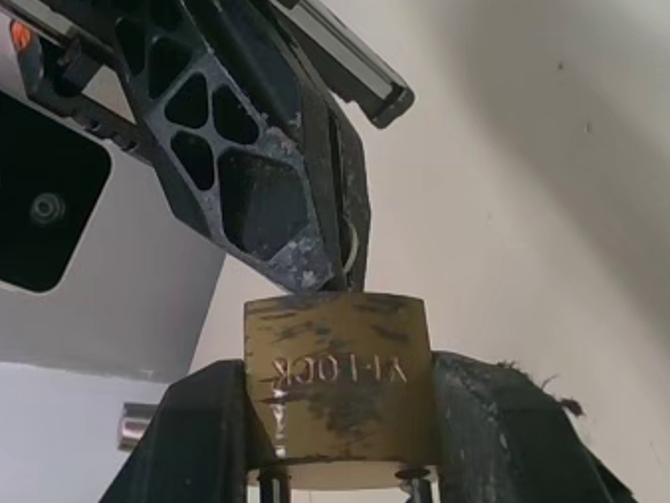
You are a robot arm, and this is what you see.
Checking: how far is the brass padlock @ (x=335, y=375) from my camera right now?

Around 9.2 centimetres.

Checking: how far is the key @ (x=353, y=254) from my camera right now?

Around 11.2 centimetres.

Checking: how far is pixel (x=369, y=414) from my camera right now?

Around 9.0 centimetres.

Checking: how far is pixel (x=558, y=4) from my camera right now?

Around 25.7 centimetres.

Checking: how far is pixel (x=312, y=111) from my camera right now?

Around 11.2 centimetres.

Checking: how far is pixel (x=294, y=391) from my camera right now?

Around 9.2 centimetres.

